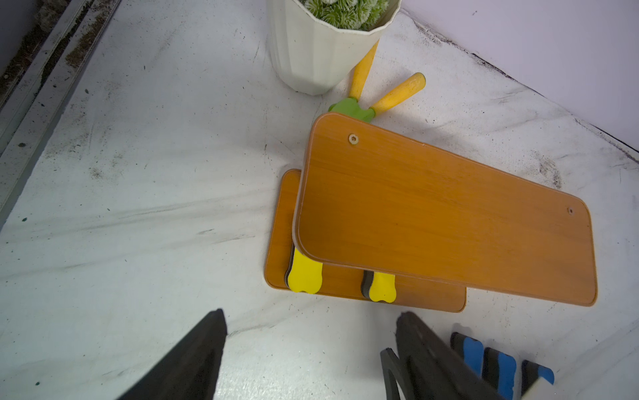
In this image, which is closer: the spot at (453,282) or the spot at (215,231)? Tell me briefly.
=> the spot at (453,282)
The spot at (531,326) and the spot at (272,155): which one is nearer to the camera? Tell me briefly.
=> The nearer one is the spot at (272,155).
Tell me the distance from the camera to the spot at (152,322). A rough figure will do. Tell me briefly.
=> Maybe 9 in.
From where this photo was taken, how far away is the spot at (235,312)? A rough figure will do. Tell me briefly.
=> Its depth is about 10 in.
For this image, is the spot at (60,64) less than 20 in away from the camera? (Y/N)
=> Y.
The spot at (272,155) to the spot at (60,64), how far? A rough figure will do. Tell me briefly.
=> They're about 10 in apart.
